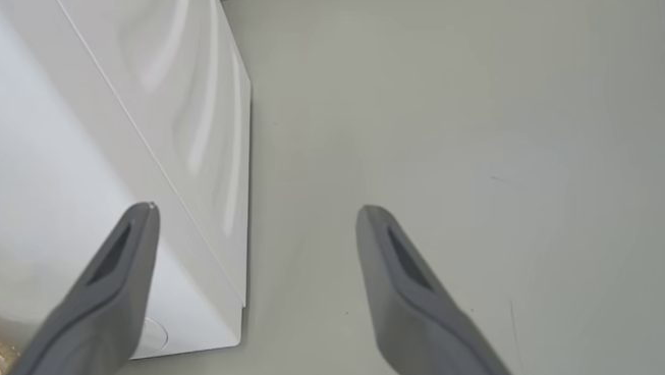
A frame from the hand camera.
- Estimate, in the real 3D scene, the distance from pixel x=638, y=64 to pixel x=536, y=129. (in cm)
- 14.5 cm.
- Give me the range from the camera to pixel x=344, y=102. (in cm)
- 67.9 cm.
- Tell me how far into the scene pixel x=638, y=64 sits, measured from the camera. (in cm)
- 60.6 cm.
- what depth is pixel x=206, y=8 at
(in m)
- 0.552 m.
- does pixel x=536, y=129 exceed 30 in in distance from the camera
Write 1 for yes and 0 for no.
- 0
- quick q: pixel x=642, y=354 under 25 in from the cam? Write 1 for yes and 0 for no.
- 1
